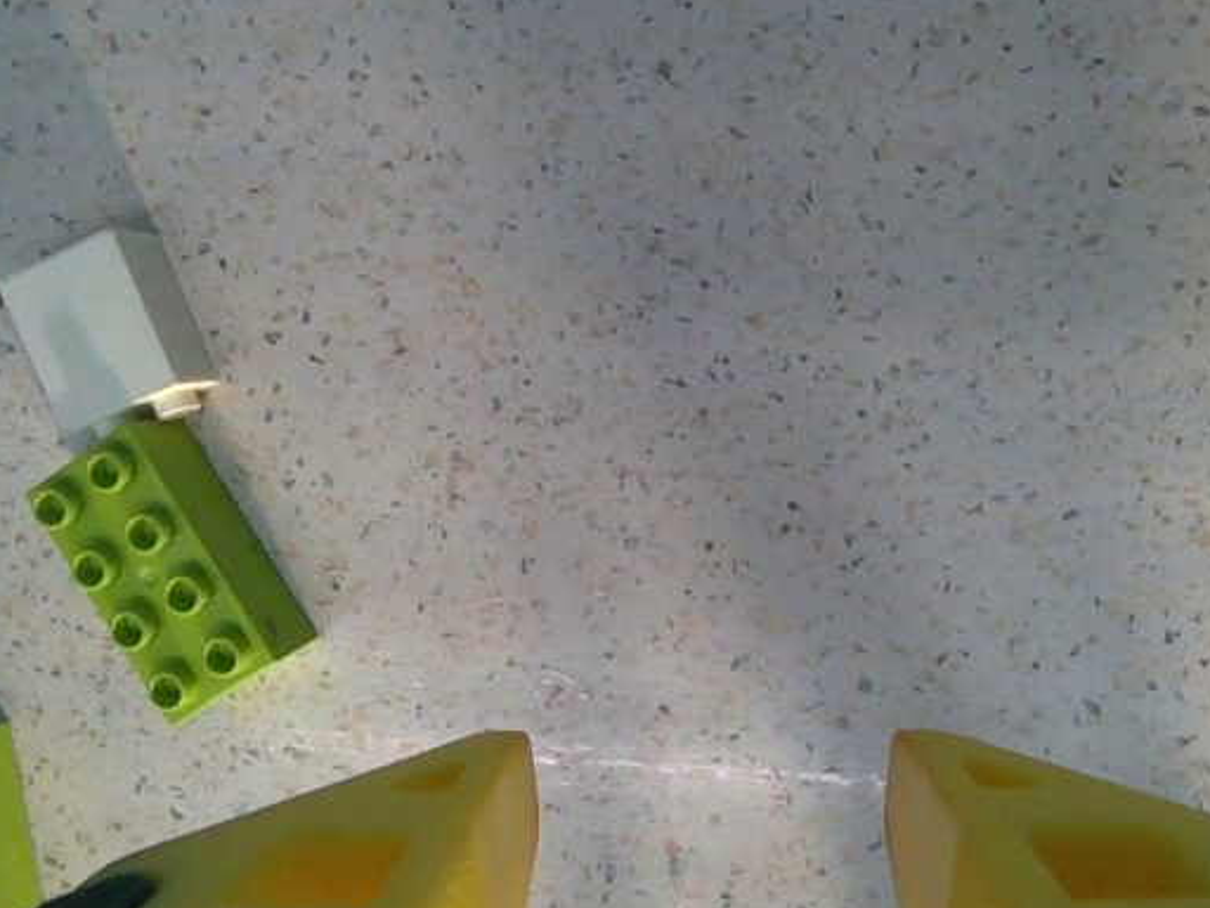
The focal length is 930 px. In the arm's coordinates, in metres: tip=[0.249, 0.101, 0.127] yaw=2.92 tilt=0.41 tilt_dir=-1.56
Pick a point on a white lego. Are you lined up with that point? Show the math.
White lego: at (109, 327)
Spot straight below the gripper: (760, 558)
Offset right in the picture ≈ -0.145 m
Offset up in the picture ≈ 0.055 m
Picture right, in the arm's axes = (cos(yaw), sin(yaw)) = (cos(2.92), sin(2.92)) = (-0.976, 0.220)
Picture up, in the arm's axes = (-sin(yaw), cos(yaw)) = (-0.220, -0.976)
Move = offset right × picture right + offset up × picture up = -0.145 × (-0.976, 0.220) + 0.055 × (-0.220, -0.976) = (0.129, -0.086) m
Target = tip + move = (0.249, 0.101) + (0.129, -0.086) = (0.378, 0.015) m
Length of the move = √(0.129² + (-0.086)²) = 0.155 m
Lined up (within 0.02 m)? 0.155 ≥ 0.02, so no
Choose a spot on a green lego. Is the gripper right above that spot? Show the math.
Green lego: at (168, 571)
Spot straight below the gripper: (760, 558)
Offset right in the picture ≈ -0.131 m
Offset up in the picture ≈ -0.001 m
Picture right, in the arm's axes = (cos(yaw), sin(yaw)) = (cos(2.92), sin(2.92)) = (-0.976, 0.220)
Picture up, in the arm's axes = (-sin(yaw), cos(yaw)) = (-0.220, -0.976)
Move = offset right × picture right + offset up × picture up = -0.131 × (-0.976, 0.220) + (-0.001) × (-0.220, -0.976) = (0.128, -0.028) m
Target = tip + move = (0.249, 0.101) + (0.128, -0.028) = (0.377, 0.073) m
Length of the move = √(0.128² + (-0.028)²) = 0.131 m
Lined up (within 0.02 m)? 0.131 ≥ 0.02, so no
